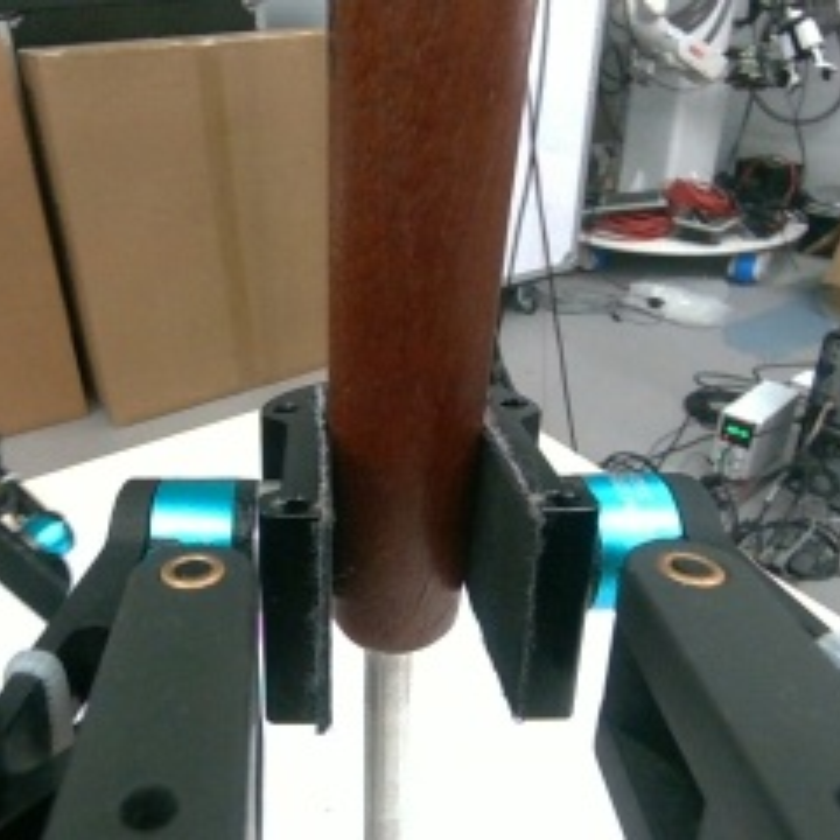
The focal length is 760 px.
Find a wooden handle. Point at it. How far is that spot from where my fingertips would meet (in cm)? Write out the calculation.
Where the fingertips would meet: at (376, 462), depth ≈ 11.2 cm
Wooden handle: at (425, 57), depth ≈ 6.9 cm
Ahead = object depth - fingertip depth = 6.9 - 11.2 = -4.3 cm
Right of the fingertips ≈ 0.1 cm
Down from the fingertips ≈ -3.9 cm
Straight-line distance = sqrt(ahead^2 + right^2 + down^2) = sqrt((-4.3)^2 + 0.1^2 + (-3.9)^2) = 5.8 cm
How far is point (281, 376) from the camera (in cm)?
215.6
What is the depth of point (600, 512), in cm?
7.3
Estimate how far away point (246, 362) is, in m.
2.086
